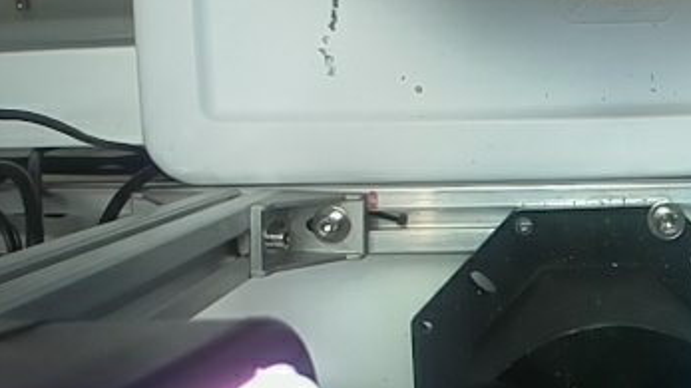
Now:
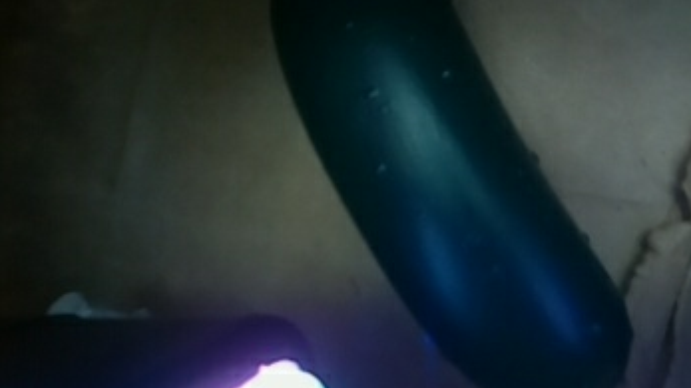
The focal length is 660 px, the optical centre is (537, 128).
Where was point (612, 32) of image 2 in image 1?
out of view
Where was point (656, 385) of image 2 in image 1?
out of view
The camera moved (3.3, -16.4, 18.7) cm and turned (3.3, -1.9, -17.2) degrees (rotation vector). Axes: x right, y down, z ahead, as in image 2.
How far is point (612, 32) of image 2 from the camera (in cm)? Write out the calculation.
Match in image 1: out of view, so can't triangulate
Depth by eye ≈ 9.7 cm
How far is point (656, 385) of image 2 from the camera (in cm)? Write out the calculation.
Match in image 1: out of view, so can't triangulate
Depth by eye ≈ 9.8 cm
